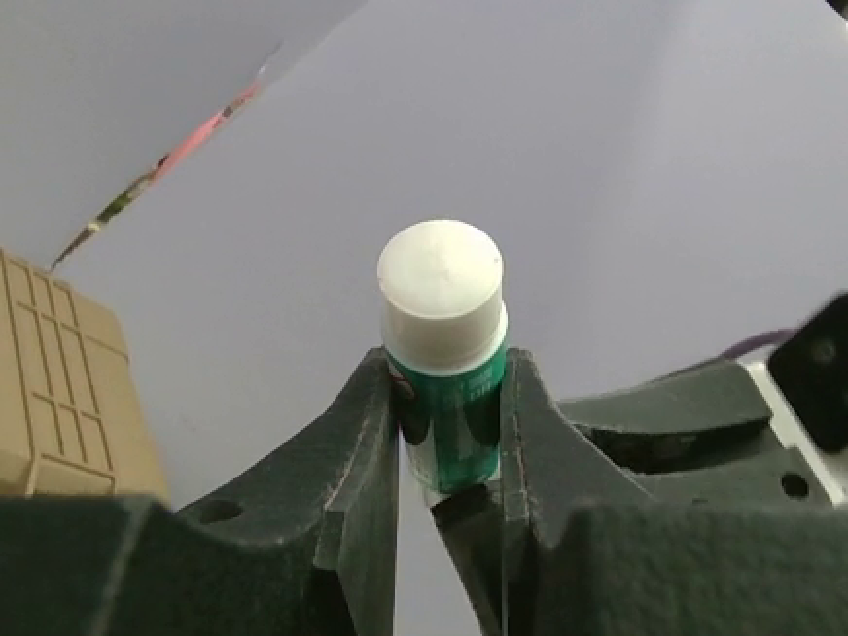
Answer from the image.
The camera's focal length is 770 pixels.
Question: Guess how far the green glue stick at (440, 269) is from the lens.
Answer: about 11.5 cm

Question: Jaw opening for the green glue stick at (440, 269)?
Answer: about 1.9 cm

